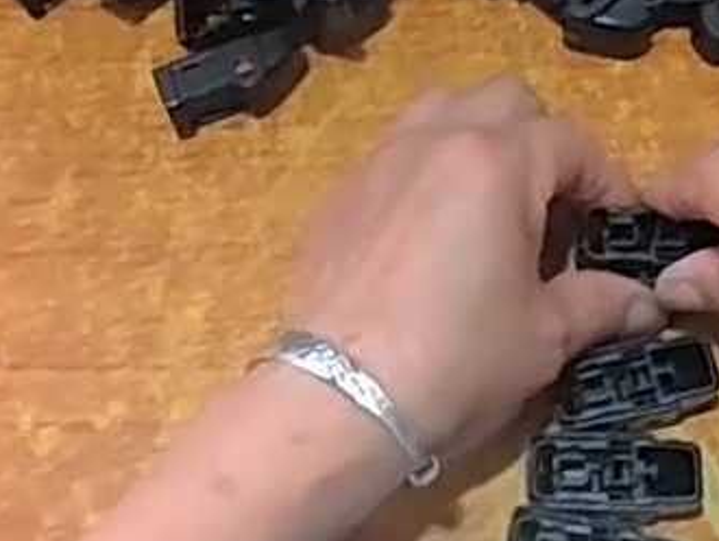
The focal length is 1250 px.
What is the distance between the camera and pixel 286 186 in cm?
42.0

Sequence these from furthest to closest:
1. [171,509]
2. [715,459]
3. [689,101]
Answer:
[689,101], [715,459], [171,509]

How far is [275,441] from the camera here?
308 mm

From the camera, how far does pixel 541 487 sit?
1.187ft

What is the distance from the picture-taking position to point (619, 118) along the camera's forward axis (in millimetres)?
421

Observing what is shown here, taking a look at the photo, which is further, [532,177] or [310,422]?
[532,177]

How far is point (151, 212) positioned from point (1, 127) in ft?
0.208

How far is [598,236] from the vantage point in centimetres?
37.7

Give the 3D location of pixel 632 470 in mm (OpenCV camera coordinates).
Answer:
(79, 57, 360)

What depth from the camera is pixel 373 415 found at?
1.021ft

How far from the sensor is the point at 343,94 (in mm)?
432

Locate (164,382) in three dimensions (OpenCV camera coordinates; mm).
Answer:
(-61, 35, 398)

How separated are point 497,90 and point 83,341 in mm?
153

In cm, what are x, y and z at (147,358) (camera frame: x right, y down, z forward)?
(-6.7, 2.8, 40.2)

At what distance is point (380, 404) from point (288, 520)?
3.6 centimetres

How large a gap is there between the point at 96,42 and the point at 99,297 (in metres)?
0.097

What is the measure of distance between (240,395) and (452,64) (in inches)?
6.41

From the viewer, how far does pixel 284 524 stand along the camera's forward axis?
0.301 metres

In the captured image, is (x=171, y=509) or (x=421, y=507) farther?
(x=421, y=507)

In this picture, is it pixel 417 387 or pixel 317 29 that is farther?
pixel 317 29

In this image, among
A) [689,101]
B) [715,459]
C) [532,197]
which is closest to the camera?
[532,197]

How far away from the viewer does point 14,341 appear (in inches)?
16.03

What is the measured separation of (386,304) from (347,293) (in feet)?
0.045
